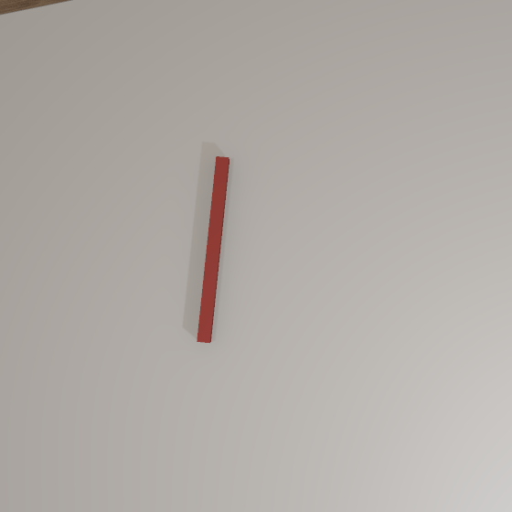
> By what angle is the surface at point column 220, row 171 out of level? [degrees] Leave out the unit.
0
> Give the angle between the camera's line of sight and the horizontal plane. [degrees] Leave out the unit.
86
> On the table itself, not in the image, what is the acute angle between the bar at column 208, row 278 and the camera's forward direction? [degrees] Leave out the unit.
5
